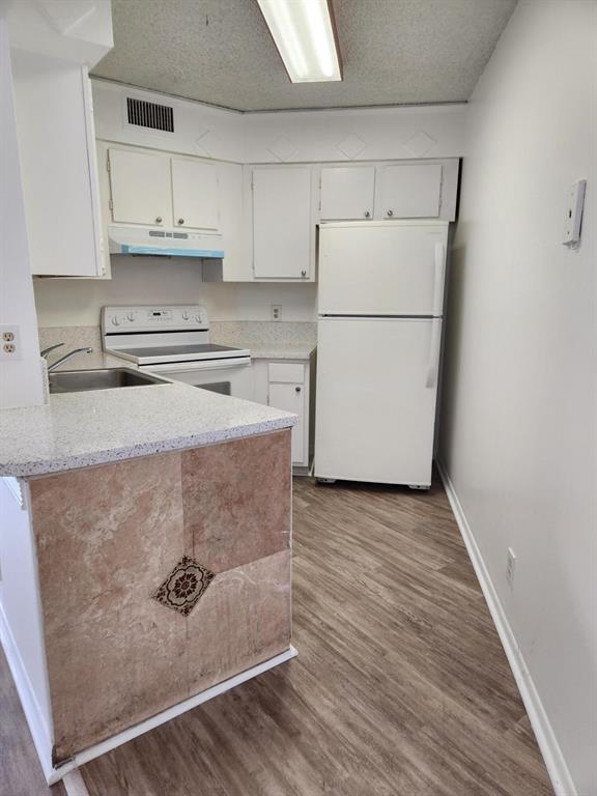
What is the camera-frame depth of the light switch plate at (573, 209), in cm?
140.9
